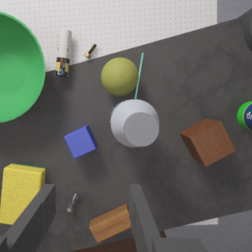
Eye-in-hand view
Checking alignment with the driver bit near [139, 71]: does the arm go left or right?

Compared with the jaws, the driver bit near [139, 71] is off to the right.

Using the camera on the wrist, should the hand be nudged up or down to point right at the bottle near [136, 124]?

Going by the hand-eye camera, the hand must shift toward the bottle near [136, 124] up.

Is the ball near [120, 76] left or right of the robot hand?

To line up with the ball near [120, 76], the gripper must shift right.

State the lateral offset of the block near [81, 141] with respect to the gripper tips.

To line the gripper up with the block near [81, 141], it needs to move 30 millimetres left.

How far forward is the bolt near [72, 205], measured from the fingertips along where the gripper points?

Moving straight along its axis, the tool tip reaches the level of the bolt near [72, 205] after 211 millimetres.

